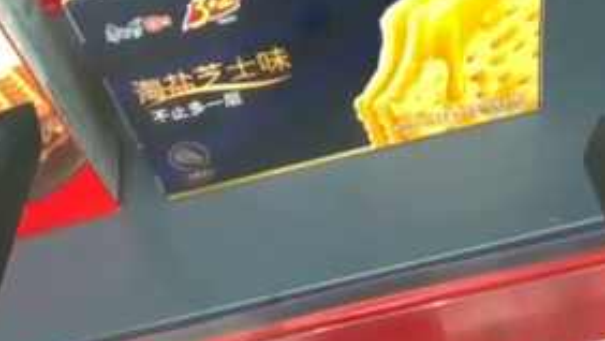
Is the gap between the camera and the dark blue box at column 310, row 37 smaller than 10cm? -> Nope.
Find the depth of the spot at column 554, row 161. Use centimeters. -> 27.2cm.
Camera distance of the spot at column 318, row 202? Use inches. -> 11.2in.
